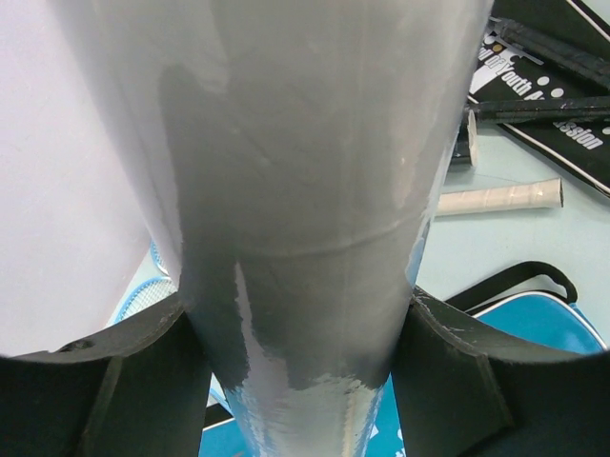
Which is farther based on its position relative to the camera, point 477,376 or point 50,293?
point 50,293

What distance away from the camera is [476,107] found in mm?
446

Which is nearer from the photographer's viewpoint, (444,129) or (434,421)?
(444,129)

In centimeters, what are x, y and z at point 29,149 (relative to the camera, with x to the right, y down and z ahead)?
(-41.1, -12.0, 54.2)

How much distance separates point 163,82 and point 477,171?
45.5 cm

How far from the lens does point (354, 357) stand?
0.096 m

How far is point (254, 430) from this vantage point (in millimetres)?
130

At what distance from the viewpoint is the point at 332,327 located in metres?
0.084

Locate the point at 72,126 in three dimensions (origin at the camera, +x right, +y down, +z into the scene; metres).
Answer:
(-0.367, -0.164, 0.575)

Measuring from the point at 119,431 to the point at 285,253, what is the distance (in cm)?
4.5

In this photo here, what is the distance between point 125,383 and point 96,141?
64.9 cm

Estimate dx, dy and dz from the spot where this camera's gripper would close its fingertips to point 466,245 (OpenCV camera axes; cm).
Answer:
(18.0, -0.2, 26.8)

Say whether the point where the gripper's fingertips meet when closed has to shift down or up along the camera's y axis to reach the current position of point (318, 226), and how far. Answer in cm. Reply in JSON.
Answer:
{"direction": "up", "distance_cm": 1.9}

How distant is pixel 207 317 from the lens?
89 mm

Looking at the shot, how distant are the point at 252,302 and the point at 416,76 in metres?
0.052

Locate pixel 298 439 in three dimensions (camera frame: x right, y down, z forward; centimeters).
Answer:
(-0.3, 7.0, 12.4)

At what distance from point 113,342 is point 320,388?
0.055 metres

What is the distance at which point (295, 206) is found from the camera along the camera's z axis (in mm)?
61

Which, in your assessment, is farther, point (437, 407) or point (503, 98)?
point (503, 98)

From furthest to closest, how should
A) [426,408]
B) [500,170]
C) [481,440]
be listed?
[500,170] > [426,408] > [481,440]

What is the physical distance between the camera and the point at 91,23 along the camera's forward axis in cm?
4.8

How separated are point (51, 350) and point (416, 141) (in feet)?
2.528

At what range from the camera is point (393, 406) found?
1.254 ft

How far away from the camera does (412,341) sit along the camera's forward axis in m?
0.105

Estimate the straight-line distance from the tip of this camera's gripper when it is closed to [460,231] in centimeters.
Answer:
32.9

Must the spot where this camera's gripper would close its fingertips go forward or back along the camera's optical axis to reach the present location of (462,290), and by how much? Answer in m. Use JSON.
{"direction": "forward", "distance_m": 0.252}

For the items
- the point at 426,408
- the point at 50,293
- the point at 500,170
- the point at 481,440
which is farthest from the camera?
the point at 50,293
